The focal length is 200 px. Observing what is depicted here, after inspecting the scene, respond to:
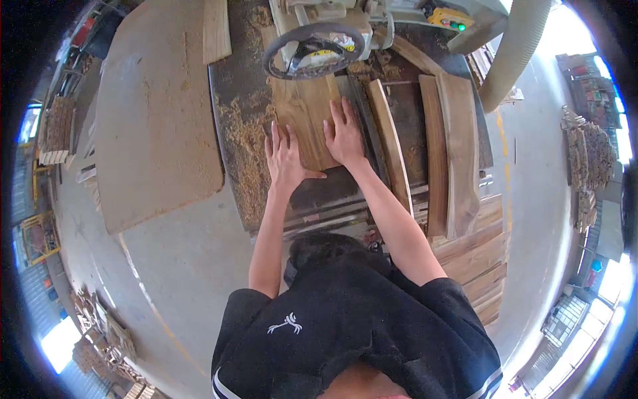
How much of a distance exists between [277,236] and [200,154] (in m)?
0.365

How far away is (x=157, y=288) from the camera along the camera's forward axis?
171.6 centimetres

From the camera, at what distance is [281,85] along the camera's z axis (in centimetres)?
46.9

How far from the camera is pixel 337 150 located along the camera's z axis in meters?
0.487

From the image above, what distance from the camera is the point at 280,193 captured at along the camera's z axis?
0.459m

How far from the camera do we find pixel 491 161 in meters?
0.575

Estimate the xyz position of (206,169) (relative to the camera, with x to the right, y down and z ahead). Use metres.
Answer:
(-0.357, -0.120, 0.532)

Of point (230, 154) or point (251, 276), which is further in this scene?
point (230, 154)

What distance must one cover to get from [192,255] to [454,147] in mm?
2163

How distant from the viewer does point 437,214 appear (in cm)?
56.1

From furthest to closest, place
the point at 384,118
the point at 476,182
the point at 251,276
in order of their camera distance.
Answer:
the point at 476,182 > the point at 384,118 > the point at 251,276

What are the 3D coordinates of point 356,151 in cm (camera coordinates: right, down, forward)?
(7.5, -13.9, 47.2)

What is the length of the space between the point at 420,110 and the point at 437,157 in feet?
0.514

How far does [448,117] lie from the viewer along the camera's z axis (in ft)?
1.527

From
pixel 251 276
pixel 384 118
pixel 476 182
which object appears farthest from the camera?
pixel 476 182

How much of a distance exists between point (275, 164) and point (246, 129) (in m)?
0.160

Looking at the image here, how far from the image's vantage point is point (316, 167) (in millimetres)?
520

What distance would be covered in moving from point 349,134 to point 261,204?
30.1 centimetres

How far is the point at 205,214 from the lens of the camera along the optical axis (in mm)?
1684

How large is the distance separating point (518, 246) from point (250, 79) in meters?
2.921

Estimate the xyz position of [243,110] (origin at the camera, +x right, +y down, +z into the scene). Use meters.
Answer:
(-0.228, -0.278, 0.490)

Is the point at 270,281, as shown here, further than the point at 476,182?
No
